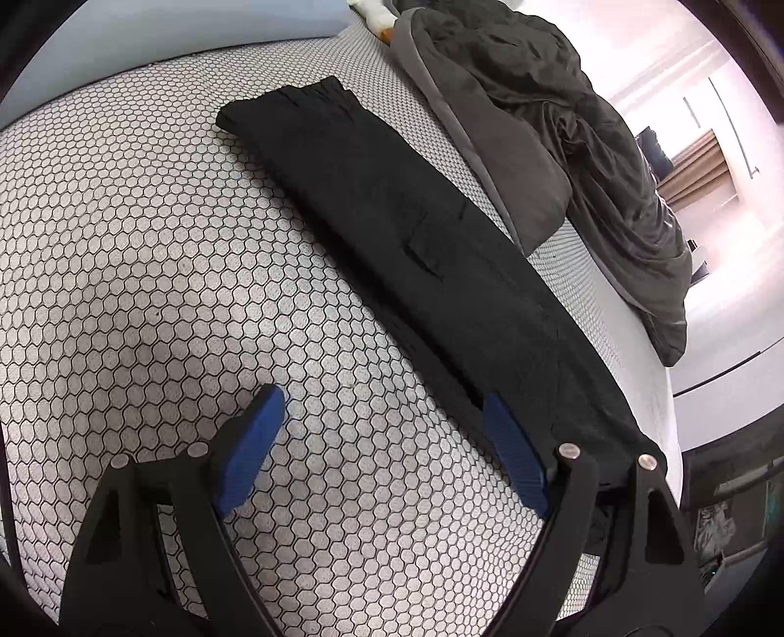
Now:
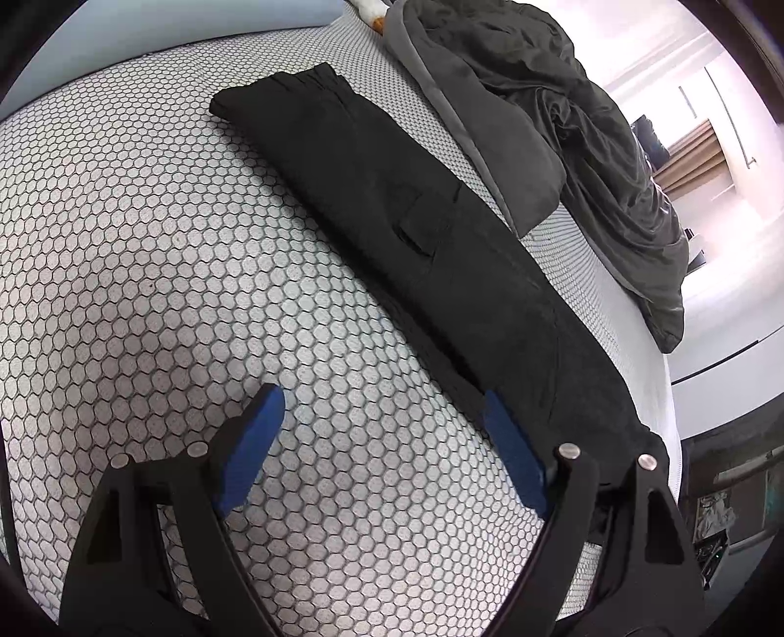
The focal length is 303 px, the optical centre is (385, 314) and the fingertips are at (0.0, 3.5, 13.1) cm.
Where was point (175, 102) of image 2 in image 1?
[180, 116]
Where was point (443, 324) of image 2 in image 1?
[445, 339]
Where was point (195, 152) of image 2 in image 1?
[201, 170]
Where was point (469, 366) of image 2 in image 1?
[470, 378]
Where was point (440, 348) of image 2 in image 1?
[442, 361]
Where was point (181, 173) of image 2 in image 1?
[186, 194]
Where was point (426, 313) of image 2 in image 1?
[428, 329]
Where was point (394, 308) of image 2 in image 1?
[398, 324]
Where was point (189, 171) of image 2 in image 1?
[194, 191]
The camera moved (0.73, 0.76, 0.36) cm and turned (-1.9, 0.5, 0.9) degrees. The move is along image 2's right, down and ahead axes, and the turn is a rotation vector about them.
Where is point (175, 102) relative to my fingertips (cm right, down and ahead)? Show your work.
In image 1: (180, 116)
Lens distortion: too large to triangulate
Depth ≈ 14.9 cm
Right of the camera ≈ -16.5 cm
Down from the camera ≈ -16.6 cm
From the fingertips = (right, down, depth) − fingertips = (-16.5, -16.6, 14.9) − (0.0, 3.5, 13.1) = (-16.5, -20.1, 1.8) cm
Between the fingers? no
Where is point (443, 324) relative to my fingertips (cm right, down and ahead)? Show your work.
In image 1: (445, 339)
Lens distortion: small
Corrected for the turn = (445, 339) rotated by (1.9, -0.5, -0.9) degrees = (442, 328)
Shift in y = 328 − 324 = 4 px, too small to triangulate
Depth ≈ 21.3 cm
Right of the camera = (x − centre x) × depth / focal length = (443 − 385) × 21.3 / 303 = 4.1 cm
Down from the camera = (y − centre y) × depth / focal length = (324 − 314) × 21.3 / 303 = 0.7 cm
From the fingertips = (right, down, depth) − fingertips = (4.1, 0.7, 21.3) − (0.0, 3.5, 13.1) = (4.1, -2.8, 8.2) cm
Between the fingers? no
